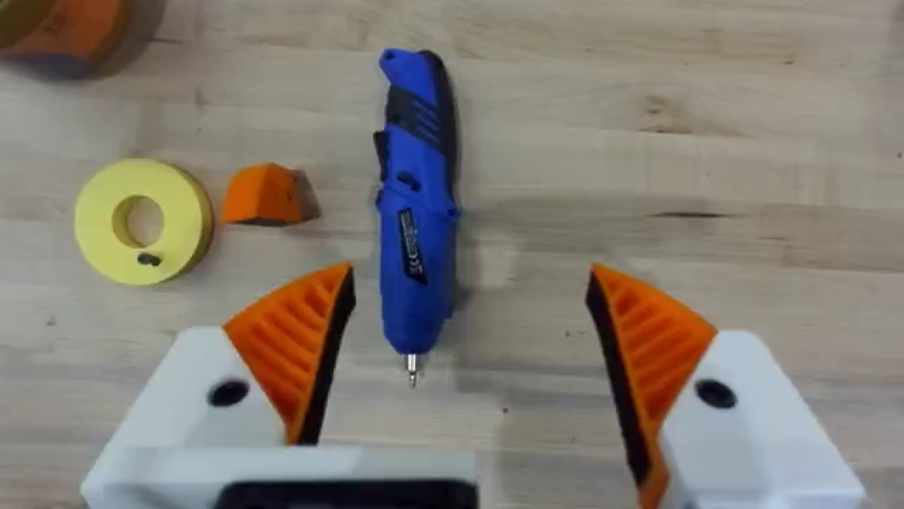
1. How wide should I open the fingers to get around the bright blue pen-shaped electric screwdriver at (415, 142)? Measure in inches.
approximately 2.0 in
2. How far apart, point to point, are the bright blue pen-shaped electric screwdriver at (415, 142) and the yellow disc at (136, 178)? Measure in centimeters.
approximately 20.0 cm
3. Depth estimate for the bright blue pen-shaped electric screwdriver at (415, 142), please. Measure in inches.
approximately 13.4 in
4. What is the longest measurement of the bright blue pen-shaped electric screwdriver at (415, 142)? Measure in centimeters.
approximately 21.9 cm
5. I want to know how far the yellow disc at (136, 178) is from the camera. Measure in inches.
approximately 14.2 in
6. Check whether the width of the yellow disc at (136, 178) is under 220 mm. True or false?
true
